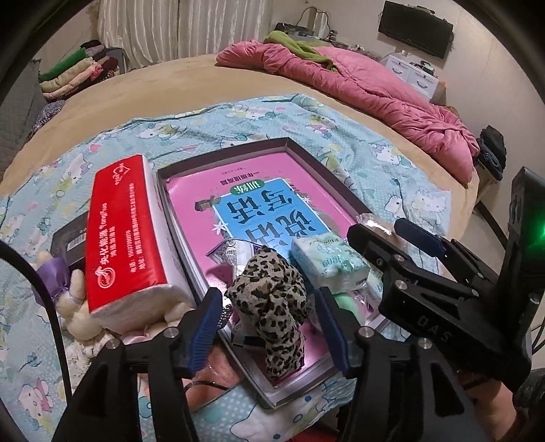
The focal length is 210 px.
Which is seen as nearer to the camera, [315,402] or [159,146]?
[315,402]

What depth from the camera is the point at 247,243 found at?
19.3 cm

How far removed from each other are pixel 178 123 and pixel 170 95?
10.25 inches

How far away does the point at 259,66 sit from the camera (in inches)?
29.56

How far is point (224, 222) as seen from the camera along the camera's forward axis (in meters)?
0.246

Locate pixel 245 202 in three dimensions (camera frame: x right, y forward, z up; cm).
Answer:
(-3.2, 26.8, 4.5)

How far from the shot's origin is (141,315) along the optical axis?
12.3cm

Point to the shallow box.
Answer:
[290, 145]

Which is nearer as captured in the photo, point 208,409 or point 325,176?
point 208,409

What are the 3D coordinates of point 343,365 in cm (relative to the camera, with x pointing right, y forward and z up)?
(2.7, 6.5, -4.8)

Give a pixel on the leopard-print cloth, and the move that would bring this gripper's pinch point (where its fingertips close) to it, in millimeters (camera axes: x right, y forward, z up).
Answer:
[272,306], offset (2, 3, -11)

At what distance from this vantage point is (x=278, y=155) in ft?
1.107

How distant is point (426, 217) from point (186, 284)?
0.392 m

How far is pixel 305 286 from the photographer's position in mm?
184

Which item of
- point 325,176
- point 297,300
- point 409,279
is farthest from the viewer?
point 325,176

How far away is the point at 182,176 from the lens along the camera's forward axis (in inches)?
10.71

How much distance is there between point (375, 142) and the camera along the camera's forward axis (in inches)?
16.73

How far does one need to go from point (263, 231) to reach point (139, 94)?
761 mm
